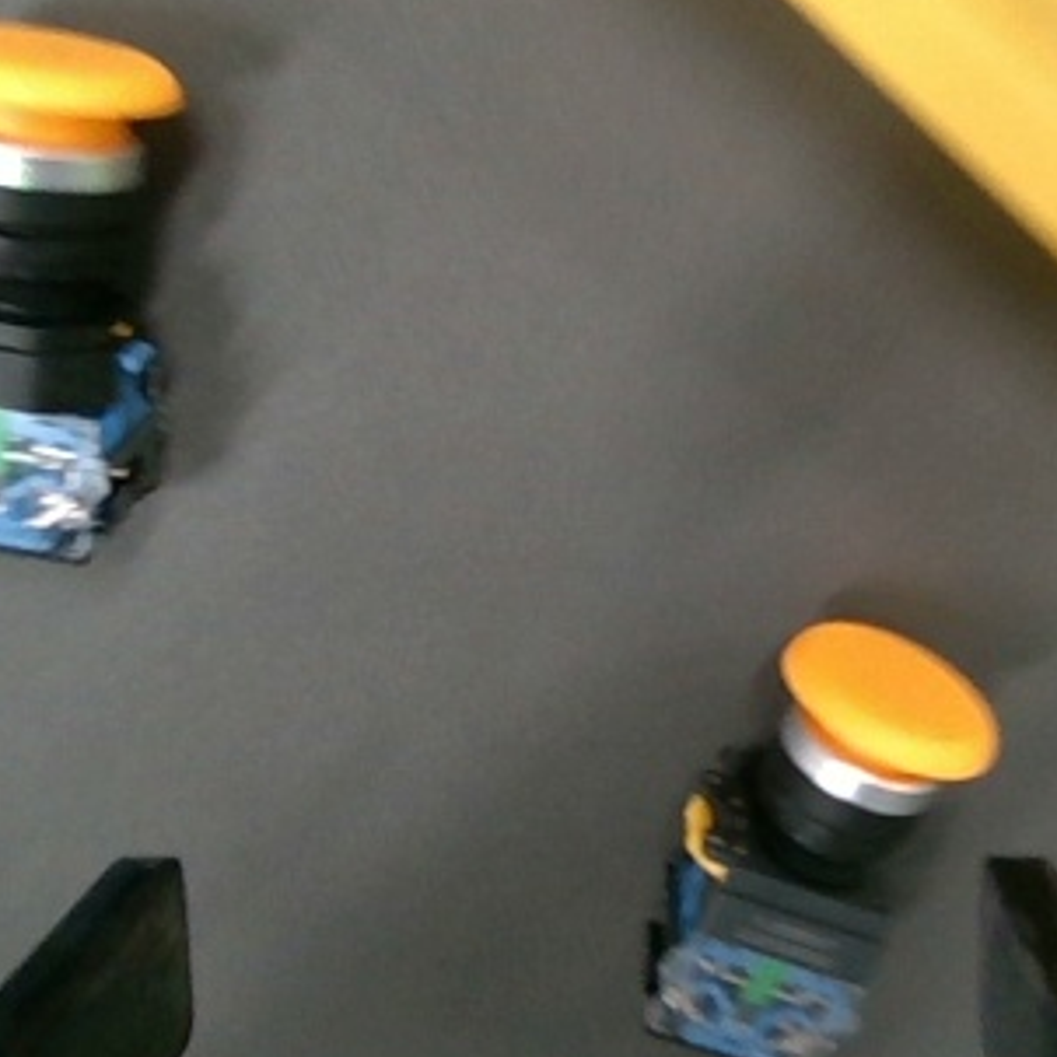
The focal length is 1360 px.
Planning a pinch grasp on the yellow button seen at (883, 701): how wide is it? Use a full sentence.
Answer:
The physical width of the yellow button seen at (883, 701) comes out to 0.040 m.
